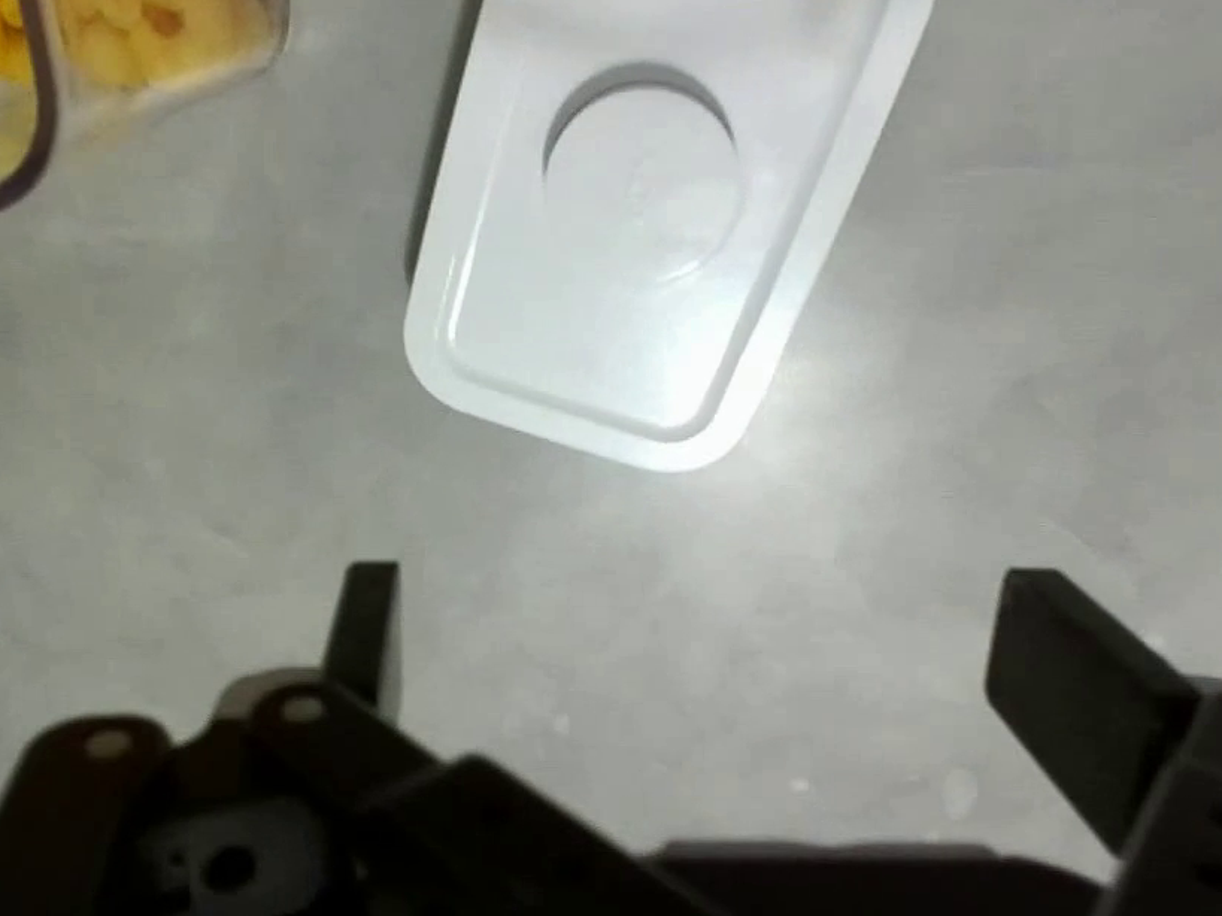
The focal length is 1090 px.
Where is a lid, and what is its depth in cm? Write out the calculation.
Position in the image: (682, 81)
Edge pixels: (456, 106), (841, 219)
Apparent size = √((841 − 456)² + (219 − 106)²) = 401 px
Physical size ≈ 11.9 cm
Depth = focal length × physical size ÷ apparent size = 1090 × 11.9 ÷ 401 = 32.3 cm
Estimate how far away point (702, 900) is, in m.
0.079
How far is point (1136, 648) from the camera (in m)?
0.131
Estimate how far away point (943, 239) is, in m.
0.324
